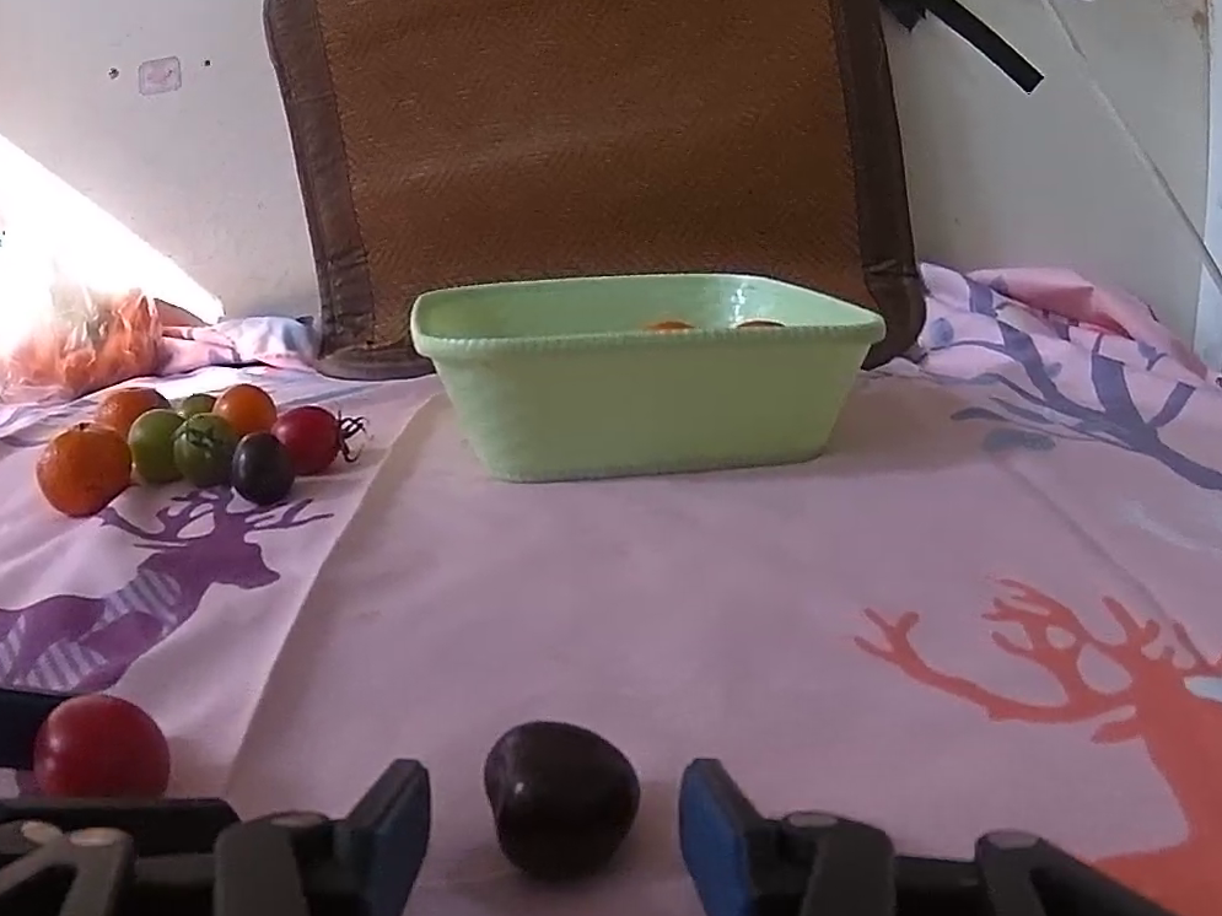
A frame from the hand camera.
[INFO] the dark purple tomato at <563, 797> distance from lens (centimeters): 14
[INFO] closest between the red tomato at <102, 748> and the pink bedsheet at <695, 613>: red tomato
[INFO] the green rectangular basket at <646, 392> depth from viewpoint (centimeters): 30
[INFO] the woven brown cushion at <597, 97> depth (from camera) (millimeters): 507
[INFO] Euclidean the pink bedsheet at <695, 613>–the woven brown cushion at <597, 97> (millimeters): 404
